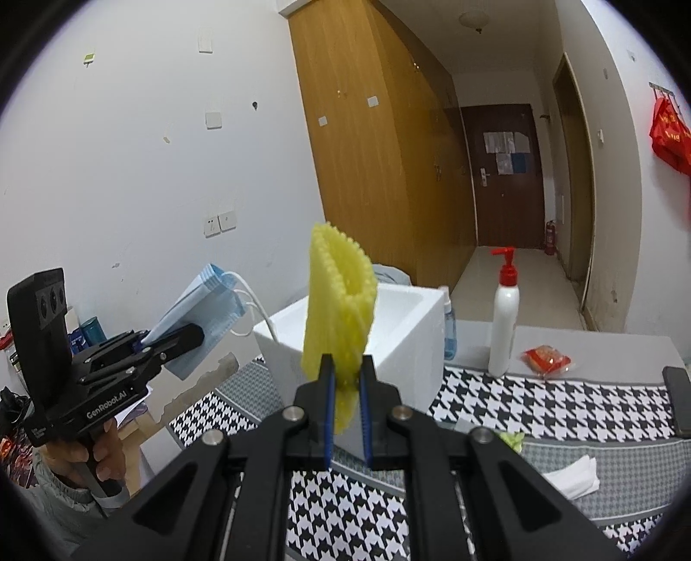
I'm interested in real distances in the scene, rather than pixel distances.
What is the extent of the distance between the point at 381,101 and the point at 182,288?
4.495 ft

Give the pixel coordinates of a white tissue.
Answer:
(572, 472)

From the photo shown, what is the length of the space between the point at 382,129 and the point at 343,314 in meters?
1.47

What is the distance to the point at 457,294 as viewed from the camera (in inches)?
89.82

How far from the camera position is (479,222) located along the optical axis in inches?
132.13

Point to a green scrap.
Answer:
(511, 440)

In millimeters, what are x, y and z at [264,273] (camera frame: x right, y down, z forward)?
(-428, -106, 1355)

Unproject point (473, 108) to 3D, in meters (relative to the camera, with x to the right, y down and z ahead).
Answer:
(1.742, -2.534, 2.655)

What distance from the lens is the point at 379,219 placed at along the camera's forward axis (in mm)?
1491

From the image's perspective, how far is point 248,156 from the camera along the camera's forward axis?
116.7cm

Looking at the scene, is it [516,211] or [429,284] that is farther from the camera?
[516,211]

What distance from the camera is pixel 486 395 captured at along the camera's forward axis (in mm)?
329

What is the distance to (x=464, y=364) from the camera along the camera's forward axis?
1.338 ft

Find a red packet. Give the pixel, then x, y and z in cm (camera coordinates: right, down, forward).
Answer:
(546, 360), at (32.0, 10.7, 32.3)

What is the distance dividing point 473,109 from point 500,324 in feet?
12.43

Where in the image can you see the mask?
(203,302)

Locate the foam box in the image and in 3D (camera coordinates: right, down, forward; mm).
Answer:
(406, 319), at (63, 27, 270)

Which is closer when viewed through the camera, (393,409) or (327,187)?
(393,409)

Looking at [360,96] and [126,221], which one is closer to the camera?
[126,221]

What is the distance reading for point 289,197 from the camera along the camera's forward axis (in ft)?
4.69

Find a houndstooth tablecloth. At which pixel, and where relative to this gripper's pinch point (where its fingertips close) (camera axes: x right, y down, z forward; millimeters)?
(540, 401), offset (279, 119, 153)

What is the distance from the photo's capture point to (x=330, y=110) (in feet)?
4.35

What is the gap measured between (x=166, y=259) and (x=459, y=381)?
1.11 meters
